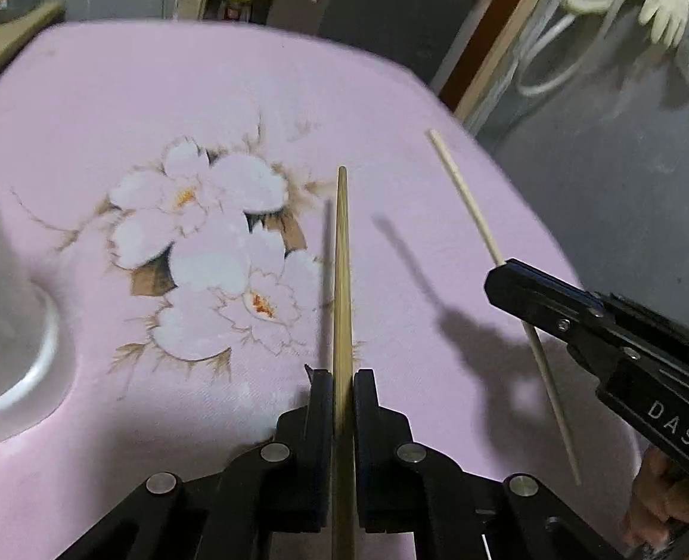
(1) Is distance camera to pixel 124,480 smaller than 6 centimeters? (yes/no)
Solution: no
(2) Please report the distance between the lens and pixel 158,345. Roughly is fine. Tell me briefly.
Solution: Roughly 13 centimeters.
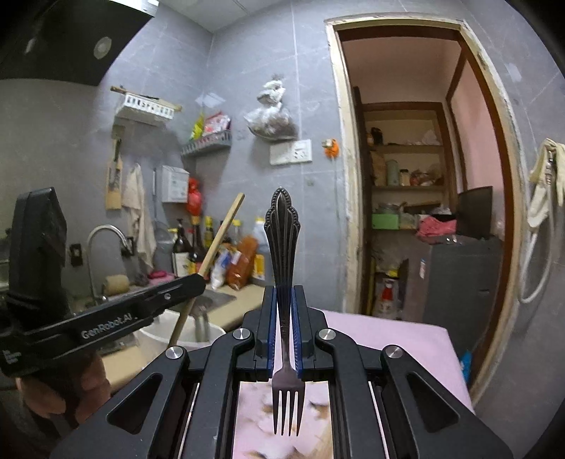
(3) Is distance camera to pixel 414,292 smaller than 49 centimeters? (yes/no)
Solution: no
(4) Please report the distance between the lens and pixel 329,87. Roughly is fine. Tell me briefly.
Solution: Roughly 70 centimeters.
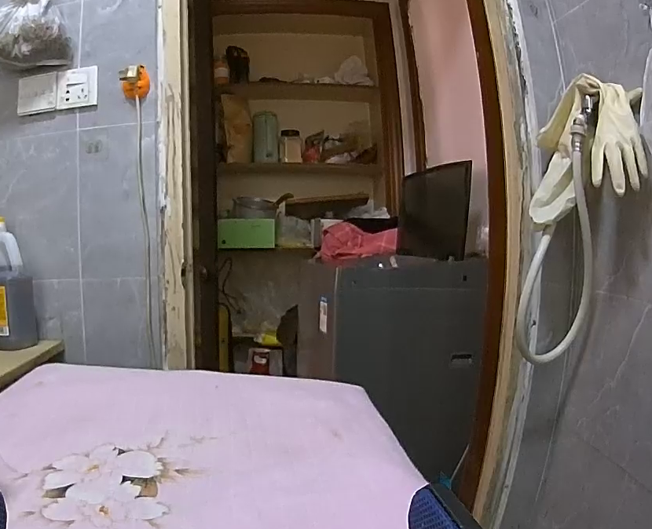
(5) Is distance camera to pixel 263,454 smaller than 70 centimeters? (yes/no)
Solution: yes
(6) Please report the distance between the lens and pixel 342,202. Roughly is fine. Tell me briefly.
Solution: Roughly 219 centimeters.
